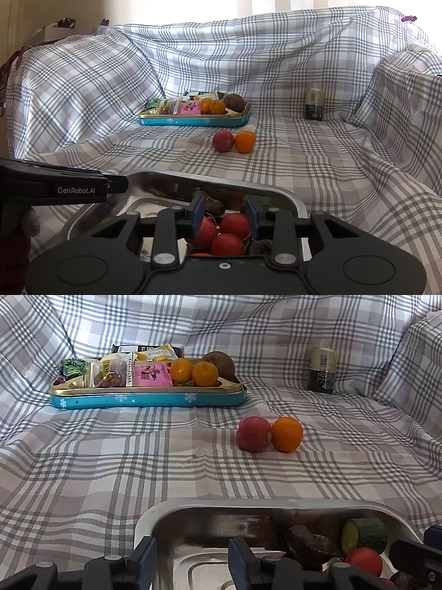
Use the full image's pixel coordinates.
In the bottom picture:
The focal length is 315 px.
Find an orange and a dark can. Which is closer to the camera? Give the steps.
Orange: at (287, 435), depth ≈ 34.2 cm
Dark can: at (323, 370), depth ≈ 56.3 cm
Depths: 34.2 < 56.3
Closer: orange
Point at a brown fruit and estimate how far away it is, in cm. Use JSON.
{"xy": [219, 364], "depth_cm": 47.3}
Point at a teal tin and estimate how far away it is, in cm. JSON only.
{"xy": [148, 401], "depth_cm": 43.7}
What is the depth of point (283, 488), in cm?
29.3
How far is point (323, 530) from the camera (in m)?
0.251
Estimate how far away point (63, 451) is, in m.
0.317
